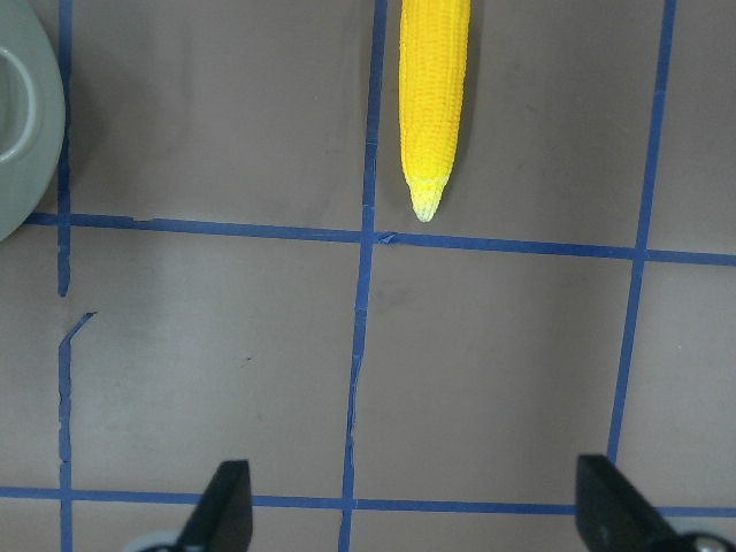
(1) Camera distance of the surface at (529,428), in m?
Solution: ~0.475 meters.
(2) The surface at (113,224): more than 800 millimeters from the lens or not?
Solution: No.
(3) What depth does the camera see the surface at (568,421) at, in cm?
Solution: ~47.7 centimeters.
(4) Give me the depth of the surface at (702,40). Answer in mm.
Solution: ~433 millimeters.
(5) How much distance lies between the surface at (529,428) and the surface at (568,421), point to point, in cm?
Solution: ~3.6 centimeters.
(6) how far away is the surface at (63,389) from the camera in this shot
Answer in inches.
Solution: ~17.5 inches.
